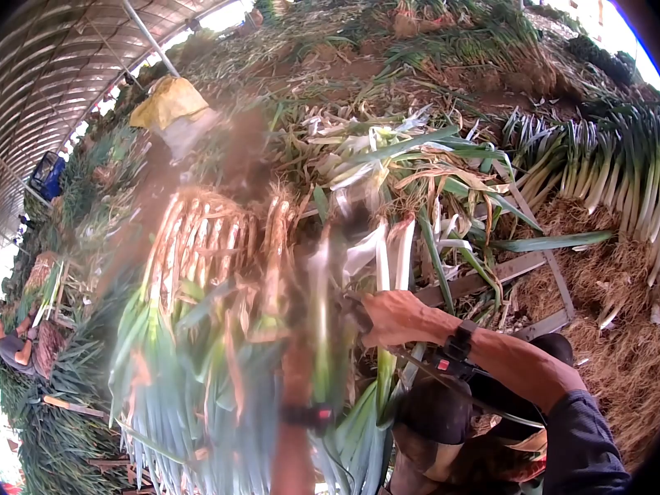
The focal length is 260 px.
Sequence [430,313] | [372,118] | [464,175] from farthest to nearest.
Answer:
[372,118] > [464,175] > [430,313]

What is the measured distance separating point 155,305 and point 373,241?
0.537 m

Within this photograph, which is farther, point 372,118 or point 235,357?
point 372,118

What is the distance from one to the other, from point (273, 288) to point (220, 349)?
0.181m

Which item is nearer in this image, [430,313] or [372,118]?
[430,313]

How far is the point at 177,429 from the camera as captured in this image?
0.385 meters

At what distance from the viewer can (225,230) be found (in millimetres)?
712

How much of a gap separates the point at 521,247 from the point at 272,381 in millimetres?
653

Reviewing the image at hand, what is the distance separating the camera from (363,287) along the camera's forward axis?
0.519 metres

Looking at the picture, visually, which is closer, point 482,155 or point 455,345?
point 455,345

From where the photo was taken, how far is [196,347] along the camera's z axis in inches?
19.83

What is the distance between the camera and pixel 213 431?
395mm

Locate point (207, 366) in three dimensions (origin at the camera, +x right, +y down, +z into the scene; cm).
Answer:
(-26.0, 25.4, 45.5)

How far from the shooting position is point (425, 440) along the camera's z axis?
28.1 cm

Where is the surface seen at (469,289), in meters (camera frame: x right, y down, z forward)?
(0.319, 0.092, 0.511)

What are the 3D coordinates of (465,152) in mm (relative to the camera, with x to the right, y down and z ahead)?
(404, -283, 642)

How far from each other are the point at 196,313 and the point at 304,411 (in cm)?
36.3

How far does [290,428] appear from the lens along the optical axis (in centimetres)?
31.7

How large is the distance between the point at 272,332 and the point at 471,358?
1.261 ft

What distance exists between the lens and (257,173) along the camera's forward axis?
1.190m

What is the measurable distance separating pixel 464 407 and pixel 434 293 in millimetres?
288

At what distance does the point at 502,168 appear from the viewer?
621mm

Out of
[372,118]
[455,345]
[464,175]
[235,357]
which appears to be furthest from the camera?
[372,118]
